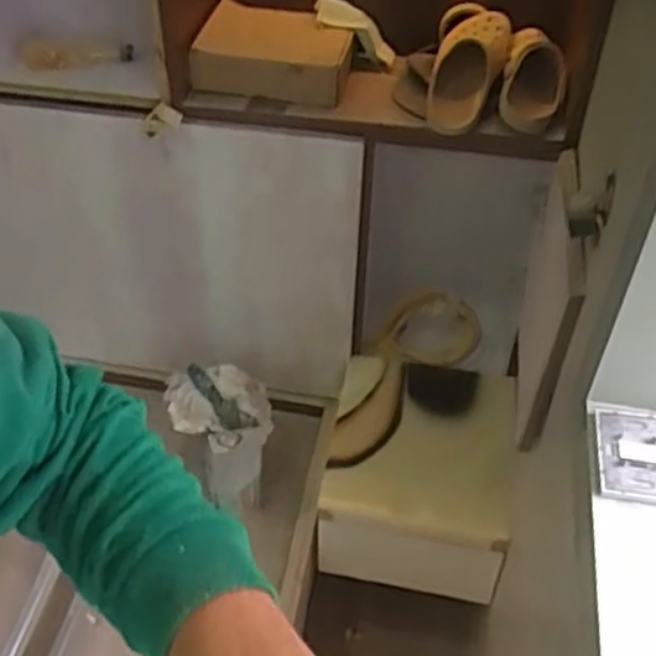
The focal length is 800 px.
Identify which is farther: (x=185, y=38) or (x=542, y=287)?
(x=542, y=287)

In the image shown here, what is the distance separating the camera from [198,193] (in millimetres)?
1553

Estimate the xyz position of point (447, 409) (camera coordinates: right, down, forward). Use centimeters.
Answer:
(24.9, 16.9, 169.0)

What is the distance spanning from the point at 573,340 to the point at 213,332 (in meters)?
0.888

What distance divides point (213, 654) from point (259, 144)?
1180 mm

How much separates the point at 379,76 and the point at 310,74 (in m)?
0.174

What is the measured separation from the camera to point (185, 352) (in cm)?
186.2

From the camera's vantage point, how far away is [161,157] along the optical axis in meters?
1.513

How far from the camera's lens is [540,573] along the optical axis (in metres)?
1.502

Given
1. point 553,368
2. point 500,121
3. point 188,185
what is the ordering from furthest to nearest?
point 188,185 → point 500,121 → point 553,368

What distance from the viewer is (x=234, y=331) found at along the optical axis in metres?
1.783

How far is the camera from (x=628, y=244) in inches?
40.91

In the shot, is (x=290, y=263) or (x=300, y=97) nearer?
(x=300, y=97)

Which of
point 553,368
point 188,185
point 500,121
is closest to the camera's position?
point 553,368

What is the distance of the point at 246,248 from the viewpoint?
5.280 feet

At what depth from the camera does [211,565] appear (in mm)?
351

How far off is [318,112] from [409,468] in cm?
71.3

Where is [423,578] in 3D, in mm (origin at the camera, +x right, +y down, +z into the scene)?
(187, 490, 1591)

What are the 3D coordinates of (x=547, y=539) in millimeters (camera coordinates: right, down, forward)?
(401, 385, 1493)

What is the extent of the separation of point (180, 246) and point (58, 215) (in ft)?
0.899

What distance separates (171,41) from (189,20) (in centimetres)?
5.0

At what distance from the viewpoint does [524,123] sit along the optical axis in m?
1.389

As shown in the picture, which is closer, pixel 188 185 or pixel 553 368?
pixel 553 368
